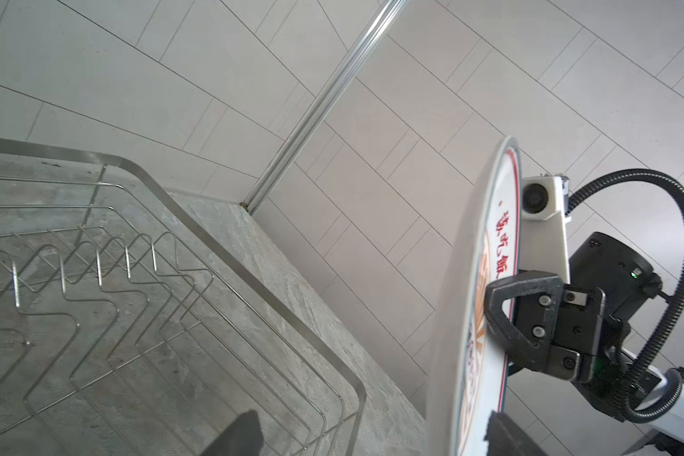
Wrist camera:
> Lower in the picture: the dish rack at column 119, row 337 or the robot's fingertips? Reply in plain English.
The robot's fingertips are lower in the picture.
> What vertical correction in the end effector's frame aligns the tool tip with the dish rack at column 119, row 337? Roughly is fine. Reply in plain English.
Shift 5 inches down.
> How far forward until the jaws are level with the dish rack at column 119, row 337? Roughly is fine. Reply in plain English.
Something like 8 inches.
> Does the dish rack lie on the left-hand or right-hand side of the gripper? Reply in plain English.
Looks like left.
